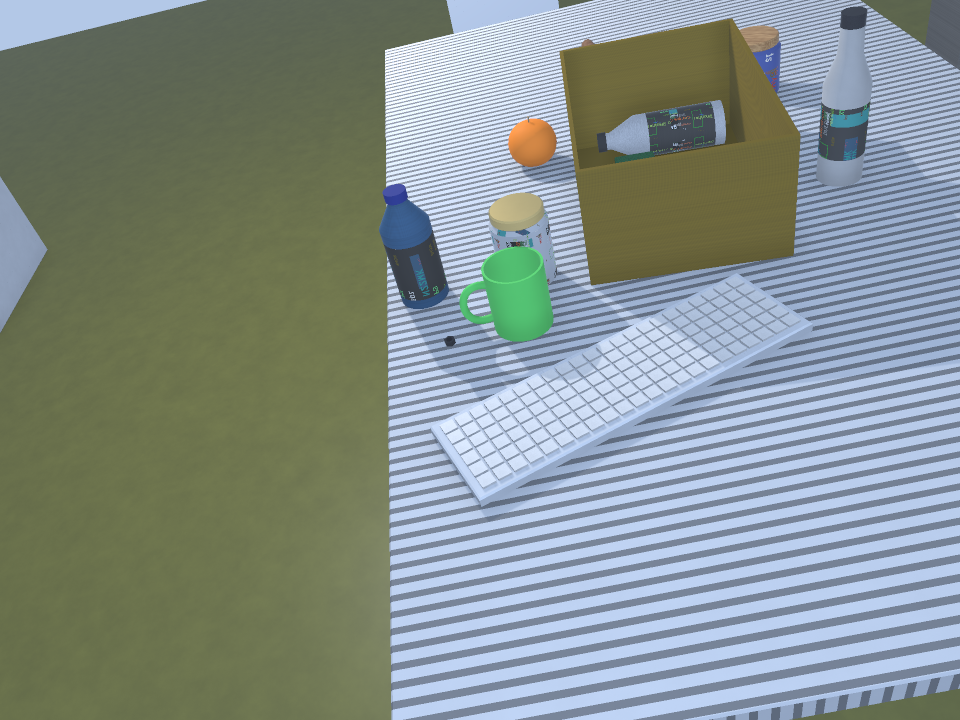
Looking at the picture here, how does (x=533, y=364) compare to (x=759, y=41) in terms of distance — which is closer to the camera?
(x=533, y=364)

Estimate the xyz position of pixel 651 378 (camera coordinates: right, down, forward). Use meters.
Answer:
(0.191, 0.021, 0.923)

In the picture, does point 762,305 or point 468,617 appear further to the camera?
point 762,305

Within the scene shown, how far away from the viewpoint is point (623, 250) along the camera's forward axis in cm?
106.1

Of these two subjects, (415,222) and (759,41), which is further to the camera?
(759,41)

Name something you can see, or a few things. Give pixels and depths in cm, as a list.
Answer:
- keyboard (614,385): 92.7 cm

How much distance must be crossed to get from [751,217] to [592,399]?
324mm

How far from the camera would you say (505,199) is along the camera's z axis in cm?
108.2

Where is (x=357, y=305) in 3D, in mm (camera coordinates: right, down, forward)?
(-357, -159, 2409)

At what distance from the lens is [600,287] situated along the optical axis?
1.092 meters

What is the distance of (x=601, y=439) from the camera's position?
2.898 ft

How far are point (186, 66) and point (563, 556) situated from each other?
4281 mm

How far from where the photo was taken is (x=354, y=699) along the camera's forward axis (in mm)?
1490

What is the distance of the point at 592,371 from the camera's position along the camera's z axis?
950 mm

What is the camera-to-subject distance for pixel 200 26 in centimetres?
485.1

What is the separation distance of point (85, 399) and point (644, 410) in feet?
6.341

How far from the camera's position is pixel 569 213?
1.241 m

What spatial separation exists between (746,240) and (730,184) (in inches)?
3.43
